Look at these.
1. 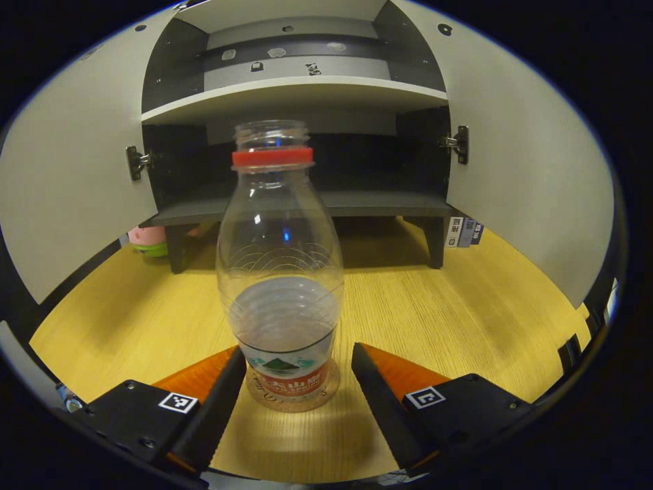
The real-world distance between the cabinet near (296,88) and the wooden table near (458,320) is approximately 16.2in.
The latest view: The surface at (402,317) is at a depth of 10.0in.
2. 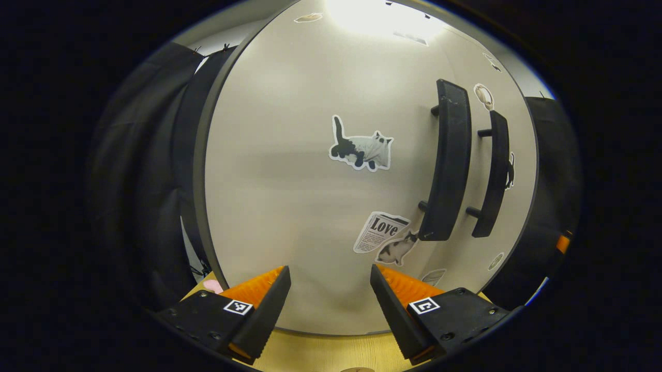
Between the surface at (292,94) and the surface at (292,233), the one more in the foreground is the surface at (292,94).
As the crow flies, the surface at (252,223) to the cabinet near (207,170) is 2.9in.
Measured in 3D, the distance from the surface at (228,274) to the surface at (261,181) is 6.0in.
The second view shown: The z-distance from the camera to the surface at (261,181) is 5.1in.
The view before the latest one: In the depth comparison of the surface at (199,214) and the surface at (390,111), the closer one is the surface at (199,214).
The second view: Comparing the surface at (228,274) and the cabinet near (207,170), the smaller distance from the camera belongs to the cabinet near (207,170).
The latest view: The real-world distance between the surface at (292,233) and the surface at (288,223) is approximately 0.4in.
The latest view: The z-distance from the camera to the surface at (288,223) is 5.4in.
